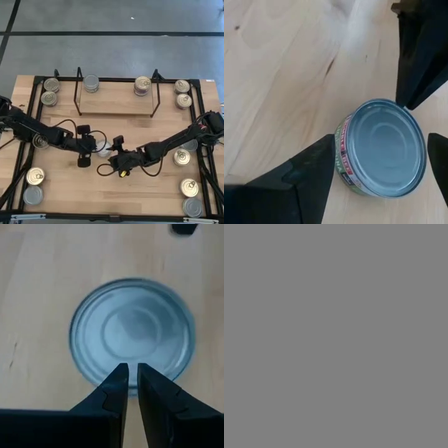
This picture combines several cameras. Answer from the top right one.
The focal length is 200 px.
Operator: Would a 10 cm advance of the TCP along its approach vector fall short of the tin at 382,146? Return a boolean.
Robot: false
